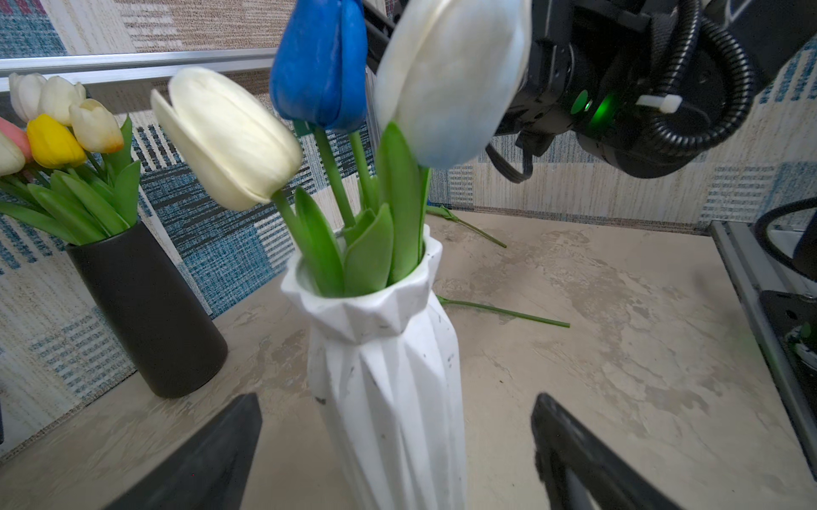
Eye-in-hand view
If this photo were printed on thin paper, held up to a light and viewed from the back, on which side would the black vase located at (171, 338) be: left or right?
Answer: right
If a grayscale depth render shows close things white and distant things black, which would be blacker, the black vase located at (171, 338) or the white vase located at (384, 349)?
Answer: the black vase
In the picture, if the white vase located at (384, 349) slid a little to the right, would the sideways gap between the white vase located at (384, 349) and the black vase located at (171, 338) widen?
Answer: yes
